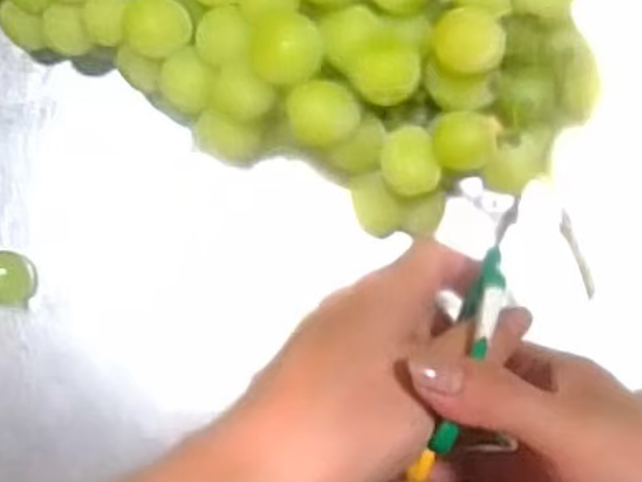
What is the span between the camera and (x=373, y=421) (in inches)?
11.52

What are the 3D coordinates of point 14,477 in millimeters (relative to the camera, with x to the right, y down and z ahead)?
(-138, 109, 450)

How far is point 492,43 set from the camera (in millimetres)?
323

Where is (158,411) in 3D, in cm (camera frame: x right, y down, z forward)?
(-7.3, 7.9, 44.6)

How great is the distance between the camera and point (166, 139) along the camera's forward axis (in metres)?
0.445

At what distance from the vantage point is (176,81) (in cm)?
38.0

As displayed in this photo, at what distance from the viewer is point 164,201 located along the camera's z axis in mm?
447

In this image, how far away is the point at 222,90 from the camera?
0.363 meters

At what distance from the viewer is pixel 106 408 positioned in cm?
44.7

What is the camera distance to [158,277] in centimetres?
44.9

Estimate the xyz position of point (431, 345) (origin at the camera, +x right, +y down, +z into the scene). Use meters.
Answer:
(0.037, 0.034, 0.304)

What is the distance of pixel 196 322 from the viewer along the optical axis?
449mm
